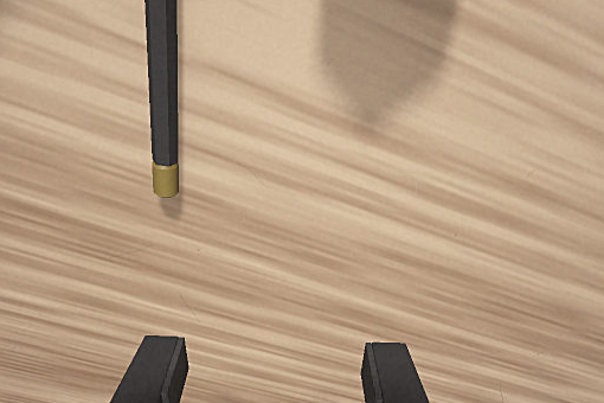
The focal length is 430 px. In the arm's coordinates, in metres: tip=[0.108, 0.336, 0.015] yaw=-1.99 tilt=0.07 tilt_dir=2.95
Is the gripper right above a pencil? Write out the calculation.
Pencil: at (162, 58)
Spot straight below the gripper: (280, 193)
Gap right in the image: about -0.031 m
Gap up in the image: about 0.044 m
Image right, in the arm's axes = (cos(yaw), sin(yaw)) = (cos(-1.99), sin(-1.99)) = (-0.407, -0.913)
Image up, in the arm's axes = (-sin(yaw), cos(yaw)) = (0.913, -0.407)
Move = gap right * image right + gap up * image up = -0.031 * (-0.407, -0.913) + 0.044 * (0.913, -0.407) = (0.053, 0.010) m
Goal = tip + move = (0.108, 0.336) + (0.053, 0.010) = (0.161, 0.346) m
Distance to move = sqrt(0.053^2 + 0.010^2) = 0.054 m
Lined up (within 0.02 m)? 0.054 >= 0.02, so no
